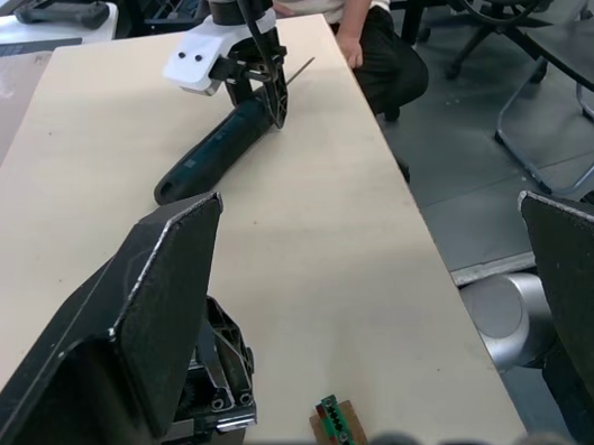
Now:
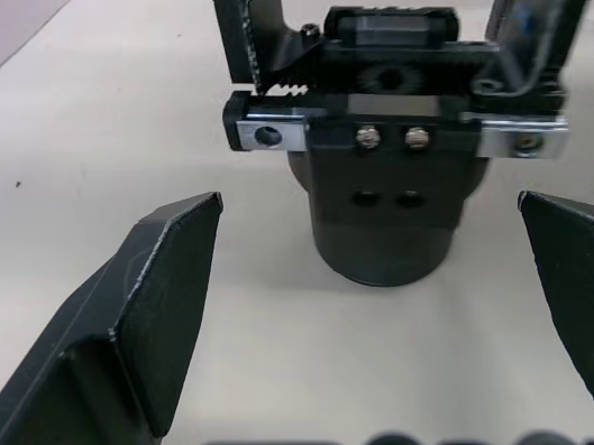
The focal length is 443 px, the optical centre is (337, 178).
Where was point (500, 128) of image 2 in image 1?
[226, 431]
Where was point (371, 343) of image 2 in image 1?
out of view
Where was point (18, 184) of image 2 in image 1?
out of view
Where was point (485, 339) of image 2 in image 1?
out of view
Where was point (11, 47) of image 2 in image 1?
out of view
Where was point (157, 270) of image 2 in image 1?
on the gripper
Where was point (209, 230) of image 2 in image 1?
on the gripper
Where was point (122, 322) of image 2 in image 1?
on the gripper
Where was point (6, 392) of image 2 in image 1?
on the gripper
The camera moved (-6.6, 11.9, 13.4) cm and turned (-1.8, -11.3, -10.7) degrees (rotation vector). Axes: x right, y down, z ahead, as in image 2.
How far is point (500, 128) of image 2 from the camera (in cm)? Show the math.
In image 1: (226, 431)
Lens distortion: small
Corrected for the turn = (226, 431) rotated by (1.8, 11.3, 10.7) degrees = (275, 388)
Shift in y = 388 - 128 = 260 px
Pixels from centre = 388 - 178 = 210 px
Depth = (focal length · move down - pixels from centre · move ahead) / shift = (443 · 11.9 - 210 · 13.4) / 260 = (5271.7 - 2814) / 260 = 2457.7 / 260 = 9.5 cm
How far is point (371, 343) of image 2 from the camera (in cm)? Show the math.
In image 1: out of view, so can't triangulate
Depth ≈ 12.0 cm
